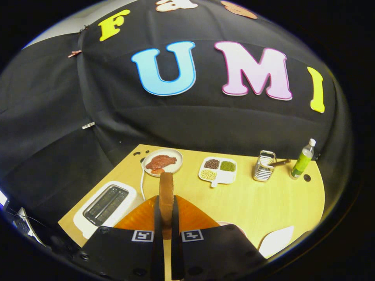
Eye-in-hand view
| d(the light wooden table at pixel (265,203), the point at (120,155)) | 108.1 centimeters |
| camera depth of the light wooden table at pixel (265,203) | 35.4 centimeters |
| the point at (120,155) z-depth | 98.2 centimeters |
